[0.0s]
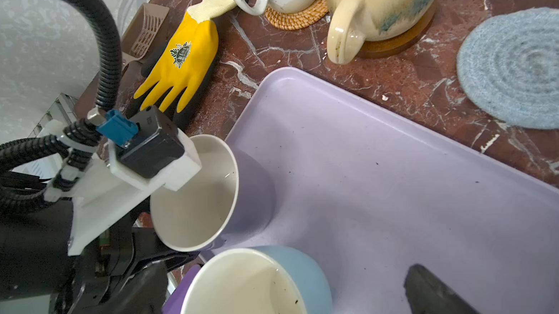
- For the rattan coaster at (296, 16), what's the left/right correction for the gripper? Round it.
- Right: 0.02 m
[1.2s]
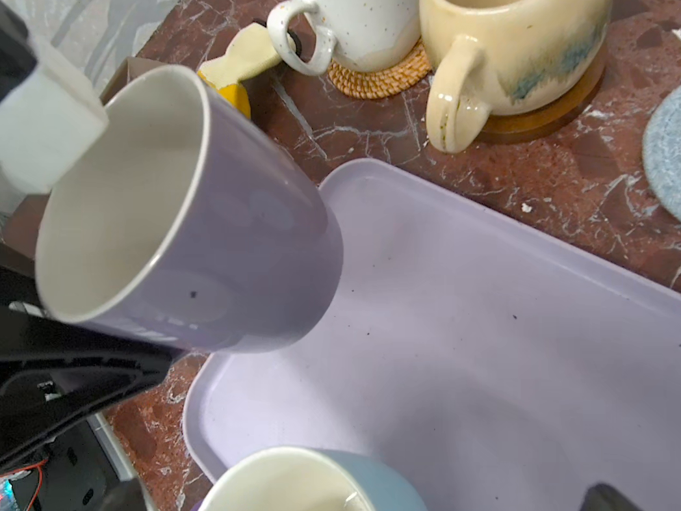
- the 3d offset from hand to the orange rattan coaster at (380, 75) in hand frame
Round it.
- Right: 0.02 m, then up: 0.05 m, then forward: 0.31 m
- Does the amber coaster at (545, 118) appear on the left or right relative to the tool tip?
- Right
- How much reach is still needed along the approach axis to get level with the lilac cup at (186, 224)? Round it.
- Around 0.05 m
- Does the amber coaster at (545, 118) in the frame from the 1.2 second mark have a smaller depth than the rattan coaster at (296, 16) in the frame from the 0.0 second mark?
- Yes
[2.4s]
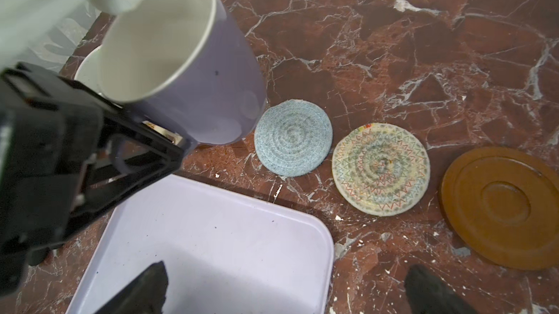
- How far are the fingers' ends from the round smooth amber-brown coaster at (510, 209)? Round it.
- Around 0.27 m
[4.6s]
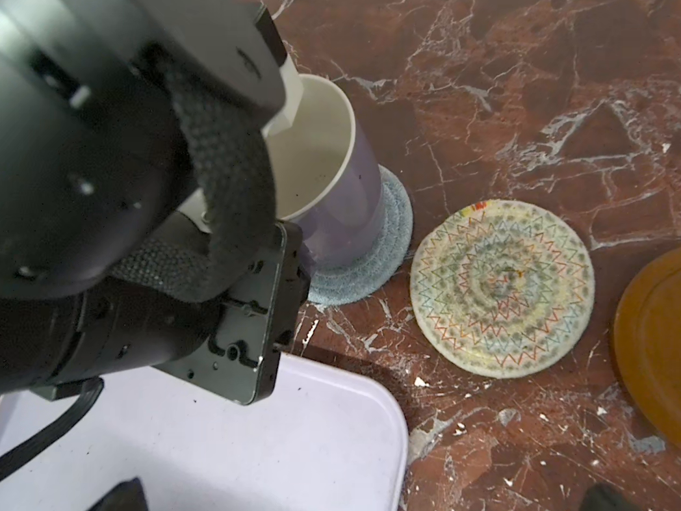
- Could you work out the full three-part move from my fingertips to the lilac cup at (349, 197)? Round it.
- Left: 0.00 m, then up: 0.01 m, then forward: 0.15 m
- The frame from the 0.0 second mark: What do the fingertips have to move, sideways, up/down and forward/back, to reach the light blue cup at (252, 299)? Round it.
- Left: 0.02 m, then down: 0.12 m, then forward: 0.07 m
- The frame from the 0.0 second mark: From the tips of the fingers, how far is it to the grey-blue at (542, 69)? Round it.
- Around 0.26 m
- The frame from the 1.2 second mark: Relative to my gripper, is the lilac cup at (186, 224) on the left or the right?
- Left
